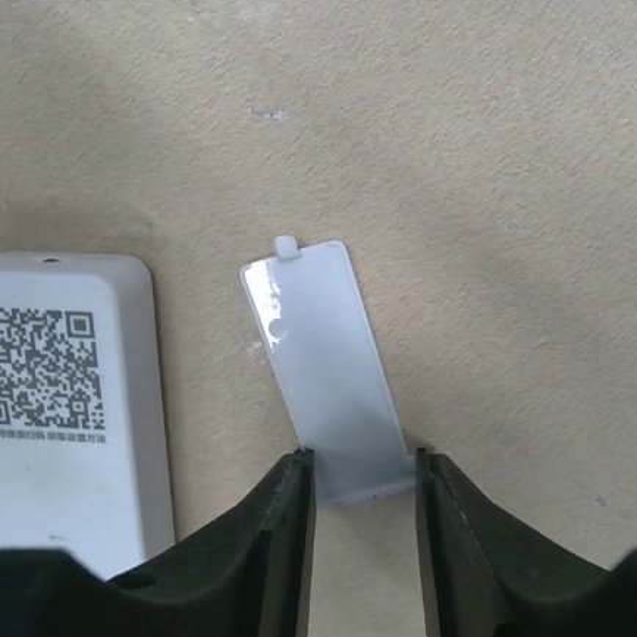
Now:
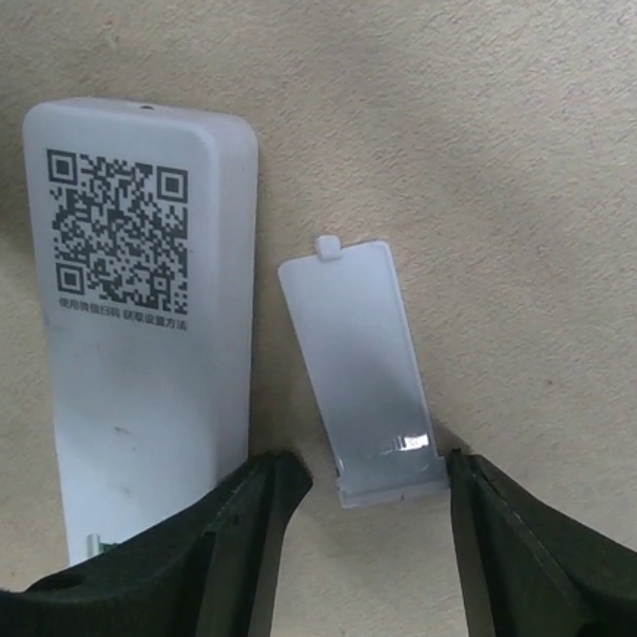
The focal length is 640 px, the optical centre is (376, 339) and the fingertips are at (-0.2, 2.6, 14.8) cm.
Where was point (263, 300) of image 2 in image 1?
[177, 405]
